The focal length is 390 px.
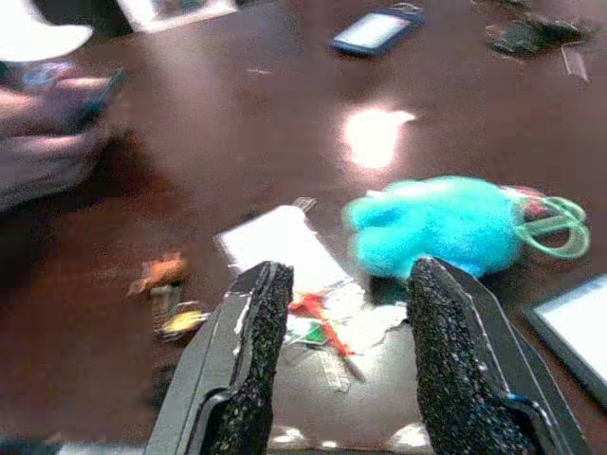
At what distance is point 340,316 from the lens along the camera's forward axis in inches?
8.15

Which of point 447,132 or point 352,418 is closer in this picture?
point 352,418

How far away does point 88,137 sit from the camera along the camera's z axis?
0.366m

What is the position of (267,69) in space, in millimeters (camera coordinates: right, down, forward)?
(-45, -191, 459)

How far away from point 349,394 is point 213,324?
0.131 meters

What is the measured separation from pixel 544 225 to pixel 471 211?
0.177 feet

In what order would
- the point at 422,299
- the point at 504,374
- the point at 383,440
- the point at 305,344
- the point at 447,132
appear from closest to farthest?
1. the point at 504,374
2. the point at 422,299
3. the point at 383,440
4. the point at 305,344
5. the point at 447,132

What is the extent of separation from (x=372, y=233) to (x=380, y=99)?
7.53 inches

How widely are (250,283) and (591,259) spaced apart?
0.615 ft

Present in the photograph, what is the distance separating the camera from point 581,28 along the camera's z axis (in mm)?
343

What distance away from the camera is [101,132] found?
392mm

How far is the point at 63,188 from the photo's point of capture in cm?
37.3

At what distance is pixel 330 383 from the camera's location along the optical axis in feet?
0.632

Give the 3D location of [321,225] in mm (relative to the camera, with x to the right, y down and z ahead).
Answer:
(11, -2, 257)

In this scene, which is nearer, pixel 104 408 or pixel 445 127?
pixel 104 408

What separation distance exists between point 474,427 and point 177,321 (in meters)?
0.197

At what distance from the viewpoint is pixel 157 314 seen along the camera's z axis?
239 mm

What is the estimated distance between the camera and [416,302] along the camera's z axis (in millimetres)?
101

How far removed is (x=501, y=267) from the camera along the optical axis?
196 mm

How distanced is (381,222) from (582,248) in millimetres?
106

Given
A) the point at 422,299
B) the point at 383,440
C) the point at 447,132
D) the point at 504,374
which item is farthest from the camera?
the point at 447,132

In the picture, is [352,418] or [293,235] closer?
[352,418]

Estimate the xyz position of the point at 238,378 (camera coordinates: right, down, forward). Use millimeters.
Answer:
(-12, 26, 66)
